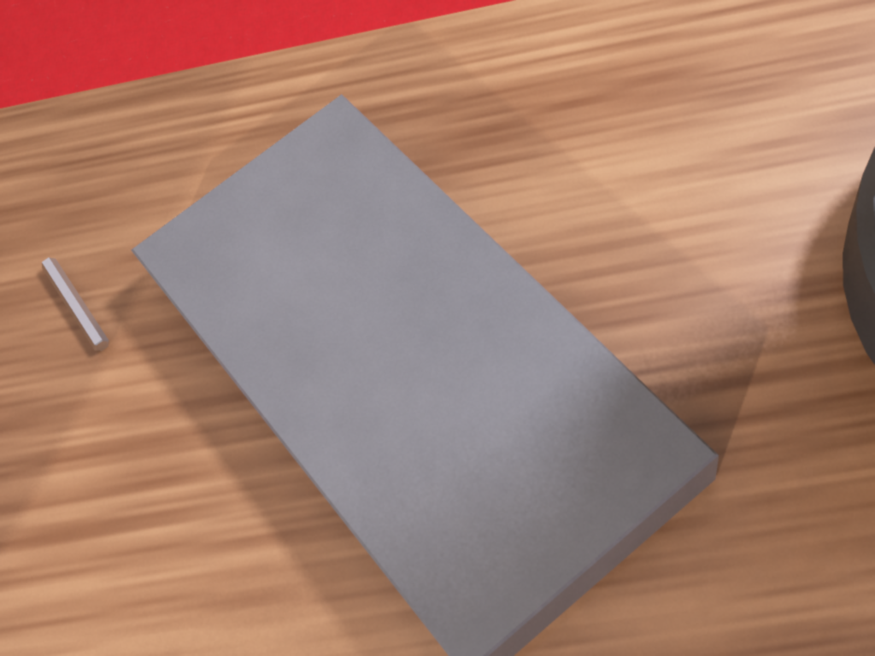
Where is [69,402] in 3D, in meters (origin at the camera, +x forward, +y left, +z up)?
(0.367, 0.126, -0.026)

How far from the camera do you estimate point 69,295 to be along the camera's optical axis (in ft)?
1.250

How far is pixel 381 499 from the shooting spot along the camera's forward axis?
1.006 feet

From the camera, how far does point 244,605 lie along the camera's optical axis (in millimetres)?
323

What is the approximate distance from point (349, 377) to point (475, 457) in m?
0.048

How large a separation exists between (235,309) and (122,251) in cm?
7.2

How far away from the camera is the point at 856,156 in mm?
355

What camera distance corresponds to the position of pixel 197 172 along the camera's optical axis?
403 millimetres

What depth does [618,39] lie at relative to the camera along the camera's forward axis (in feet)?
1.297

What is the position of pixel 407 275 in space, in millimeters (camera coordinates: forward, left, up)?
(339, 10, 17)

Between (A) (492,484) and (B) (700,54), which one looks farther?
(B) (700,54)

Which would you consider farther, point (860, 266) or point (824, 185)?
point (824, 185)

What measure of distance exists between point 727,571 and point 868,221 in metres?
0.107

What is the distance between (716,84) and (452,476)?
0.573 ft

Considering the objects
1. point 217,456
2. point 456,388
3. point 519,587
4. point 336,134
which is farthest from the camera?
point 336,134

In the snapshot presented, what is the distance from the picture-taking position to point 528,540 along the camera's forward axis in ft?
0.964

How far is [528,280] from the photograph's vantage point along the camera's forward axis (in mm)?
331
